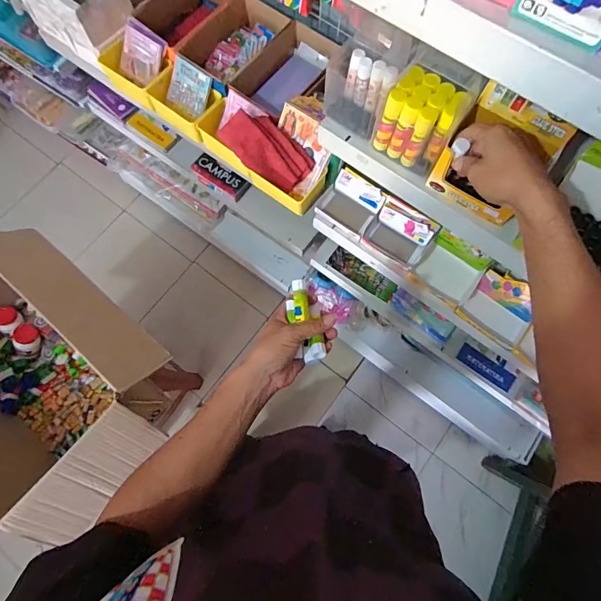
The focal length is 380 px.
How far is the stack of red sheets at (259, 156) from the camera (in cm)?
83.6
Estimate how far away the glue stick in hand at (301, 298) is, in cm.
53.4
